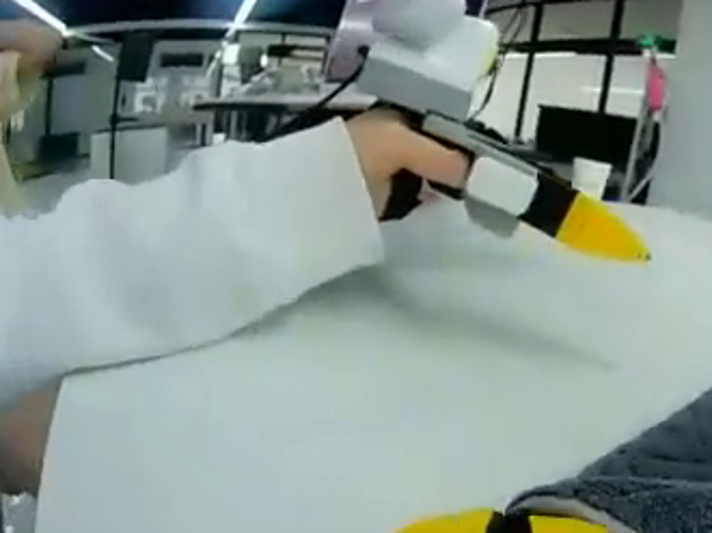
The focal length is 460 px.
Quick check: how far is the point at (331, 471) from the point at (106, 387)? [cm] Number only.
10.6
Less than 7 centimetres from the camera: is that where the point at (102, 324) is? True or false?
False
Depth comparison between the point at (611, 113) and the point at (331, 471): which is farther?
point at (611, 113)
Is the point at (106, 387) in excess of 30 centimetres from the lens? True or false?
False
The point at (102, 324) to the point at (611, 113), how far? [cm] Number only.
390.7
